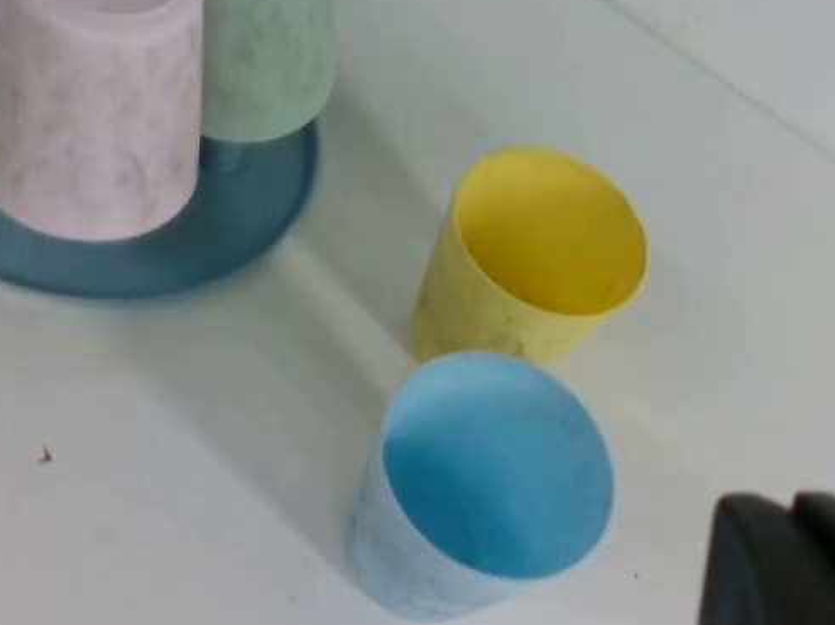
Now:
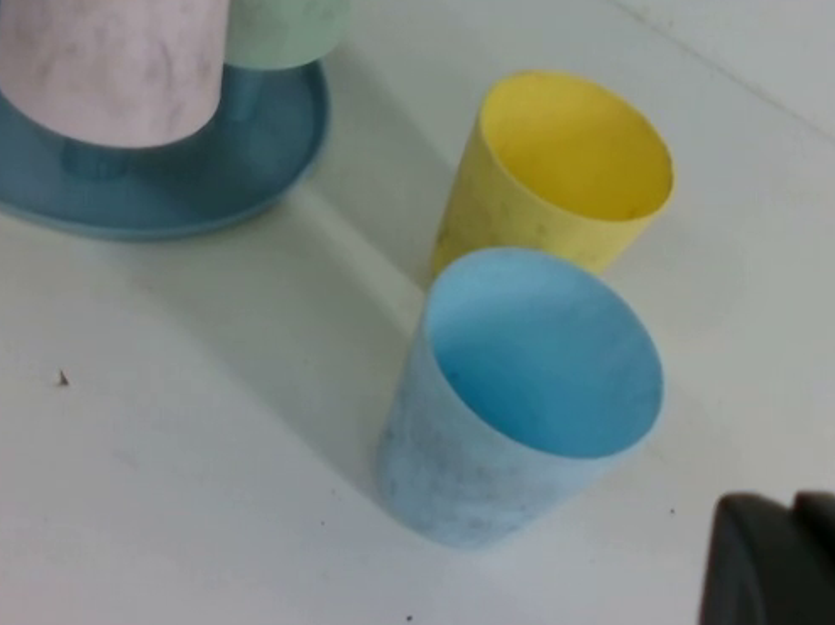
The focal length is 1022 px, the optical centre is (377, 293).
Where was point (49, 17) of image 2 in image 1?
[20, 135]
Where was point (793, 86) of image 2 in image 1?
[801, 108]
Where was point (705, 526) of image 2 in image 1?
[668, 590]
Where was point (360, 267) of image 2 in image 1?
[342, 326]
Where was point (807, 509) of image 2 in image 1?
on the gripper
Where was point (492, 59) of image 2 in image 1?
[490, 87]
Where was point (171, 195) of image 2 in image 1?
[157, 257]
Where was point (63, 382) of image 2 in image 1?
[46, 458]
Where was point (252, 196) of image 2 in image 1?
[238, 255]
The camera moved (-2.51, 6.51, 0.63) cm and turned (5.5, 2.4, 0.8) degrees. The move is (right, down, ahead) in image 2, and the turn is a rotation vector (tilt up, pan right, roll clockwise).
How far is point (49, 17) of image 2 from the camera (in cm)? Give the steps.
In image 1: (20, 135)
Lens distortion: small
Corrected for the turn = (20, 135) rotated by (-5.5, -2.4, -0.8) degrees = (-26, 238)
Disparity in y = 238 − 17 = 221 px
Pixels from centre = 238 − 293 = -55 px
Depth = (focal length × move down − pixels from centre × move ahead) / disparity = (1022 × 6.51 − (-55) × 0.63) / 221 = (6653.22 − (-34.65)) / 221 = 6687.87 / 221 = 30.3 cm
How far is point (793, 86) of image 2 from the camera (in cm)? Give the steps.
In image 1: (801, 108)
Lens distortion: small
Corrected for the turn = (801, 108) rotated by (-5.5, -2.4, -0.8) degrees = (745, 205)
Disparity in y = 205 − 86 = 119 px
Pixels from centre = 205 − 293 = -88 px
Depth = (focal length × move down − pixels from centre × move ahead) / disparity = (1022 × 6.51 − (-88) × 0.63) / 119 = (6653.22 − (-55.44)) / 119 = 6708.66 / 119 = 56.4 cm
